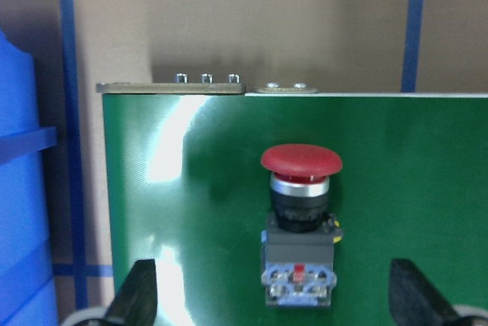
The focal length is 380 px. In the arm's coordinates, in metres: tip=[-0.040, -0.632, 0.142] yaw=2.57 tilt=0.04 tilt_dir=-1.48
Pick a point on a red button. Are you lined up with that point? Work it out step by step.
Red button: pixel (289, 160)
Spot straight below the gripper: (273, 234)
Offset right in the image ≈ 0.009 m
Offset up in the image ≈ 0.038 m
Image right, in the arm's axes = (cos(yaw), sin(yaw)) = (cos(2.57), sin(2.57)) = (-0.841, 0.541)
Image up, in the arm's axes = (-sin(yaw), cos(yaw)) = (-0.541, -0.841)
Move = offset right × image right + offset up × image up = 0.009 × (-0.841, 0.541) + 0.038 × (-0.541, -0.841) = (-0.028, -0.027) m
Goal = tip + move = (-0.040, -0.632) + (-0.028, -0.027) = (-0.068, -0.659) m
Distance to move = √((-0.028)² + (-0.027)²) = 0.039 m
Lined up (within 0.02 m)? 0.039 ≥ 0.02, so no
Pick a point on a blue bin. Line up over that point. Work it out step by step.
Blue bin: pixel (18, 296)
Spot straight below the gripper: (273, 234)
Offset right in the image ≈ -0.167 m
Offset up in the image ≈ -0.056 m
Image right, in the arm's axes = (cos(yaw), sin(yaw)) = (cos(2.57), sin(2.57)) = (-0.841, 0.541)
Image up, in the arm's axes = (-sin(yaw), cos(yaw)) = (-0.541, -0.841)
Move = offset right × image right + offset up × image up = -0.167 × (-0.841, 0.541) + (-0.056) × (-0.541, -0.841) = (0.171, -0.043) m
Goal = tip + move = (-0.040, -0.632) + (0.171, -0.043) = (0.131, -0.675) m
Distance to move = √(0.171² + (-0.043)²) = 0.176 m
Lined up already (within 0.02 m)? 0.176 ≥ 0.02, so no
